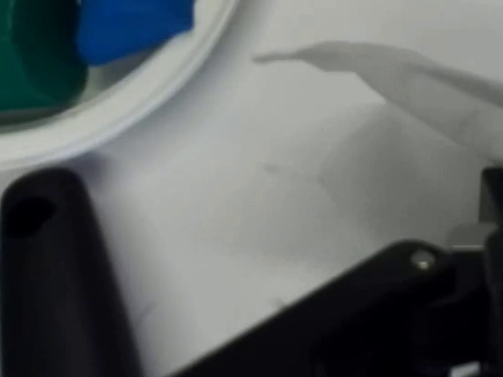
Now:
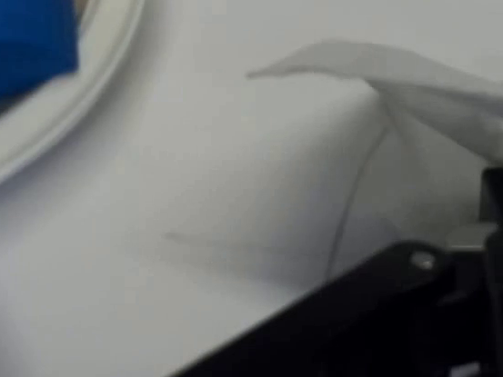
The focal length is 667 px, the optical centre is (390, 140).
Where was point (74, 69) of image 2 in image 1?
[191, 28]
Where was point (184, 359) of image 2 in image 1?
[275, 270]
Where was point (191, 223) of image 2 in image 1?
[286, 159]
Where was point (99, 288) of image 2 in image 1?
[214, 207]
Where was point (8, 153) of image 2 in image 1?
[144, 98]
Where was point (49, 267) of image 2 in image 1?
[179, 187]
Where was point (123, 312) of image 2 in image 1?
[231, 228]
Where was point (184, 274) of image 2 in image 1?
[278, 201]
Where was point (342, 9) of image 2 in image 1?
out of view
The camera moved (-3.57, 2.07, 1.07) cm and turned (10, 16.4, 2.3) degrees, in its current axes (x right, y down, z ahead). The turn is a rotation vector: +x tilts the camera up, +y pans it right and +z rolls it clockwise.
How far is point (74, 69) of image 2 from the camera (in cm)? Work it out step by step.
Match in image 1: (191, 28)
Lens distortion: small
Without the rotation = (191, 28) rotated by (-10, -16.4, -2.3) degrees = (-42, 152)
Disparity in x = -42 - 74 = -116 px
Pixels from centre = -42 - 390 = -432 px
Depth = (focal length × move right - pixels from centre × move ahead) / disparity = (667 × (-3.57) - (-432) × 1.07) / (-116) = (-2381.19 - (-462.24)) / (-116) = -1918.95 / (-116) = 16.5 cm
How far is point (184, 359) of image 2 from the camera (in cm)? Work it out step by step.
Match in image 1: (275, 270)
Lens distortion: small
Without the rotation = (275, 270) rotated by (-10, -16.4, -2.3) degrees = (58, 427)
Disparity in x = 58 - 184 = -126 px
Pixels from centre = 58 - 390 = -332 px
Depth = (focal length × move right - pixels from centre × move ahead) / disparity = (667 × (-3.57) - (-332) × 1.07) / (-126) = (-2381.19 - (-355.24)) / (-126) = -2025.95 / (-126) = 16.1 cm
